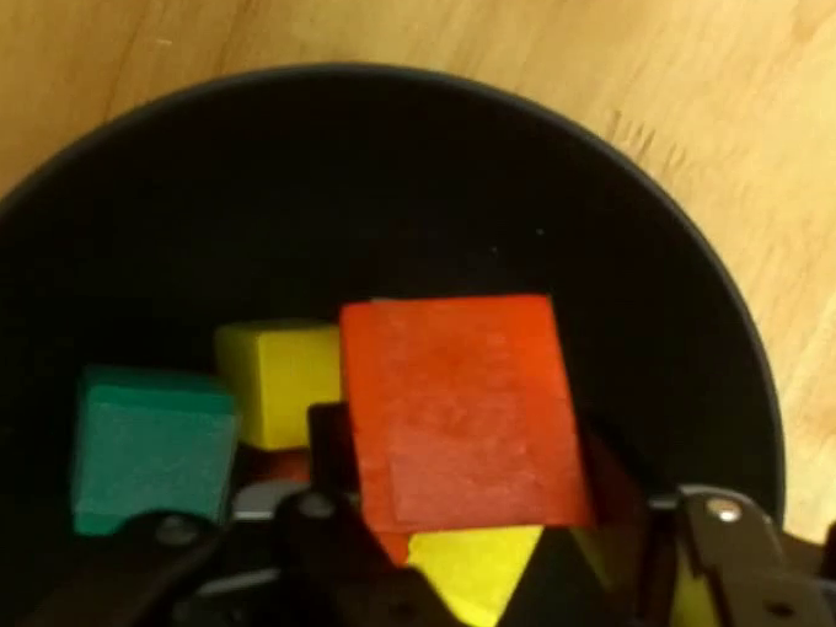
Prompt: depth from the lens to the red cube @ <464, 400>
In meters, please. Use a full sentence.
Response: In this image, the depth of the red cube @ <464, 400> is roughly 0.155 meters.

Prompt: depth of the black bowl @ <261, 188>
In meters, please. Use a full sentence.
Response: In this image, the depth of the black bowl @ <261, 188> is roughly 0.196 meters.

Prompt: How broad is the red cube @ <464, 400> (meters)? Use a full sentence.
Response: Side to side, the width of the red cube @ <464, 400> is about 0.039 meters.

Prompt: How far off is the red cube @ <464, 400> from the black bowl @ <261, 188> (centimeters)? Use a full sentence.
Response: The straight-line distance between the black bowl @ <261, 188> and the red cube @ <464, 400> is 7.2 centimeters.

